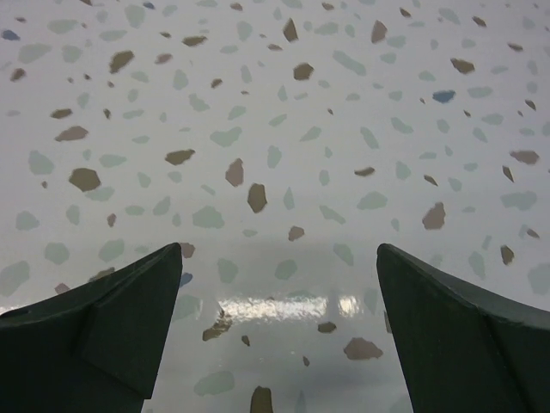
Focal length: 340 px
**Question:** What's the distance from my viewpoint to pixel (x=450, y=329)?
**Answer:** 84 mm.

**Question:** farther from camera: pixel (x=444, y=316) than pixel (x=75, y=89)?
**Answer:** No.

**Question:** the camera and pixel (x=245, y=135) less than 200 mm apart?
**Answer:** No.

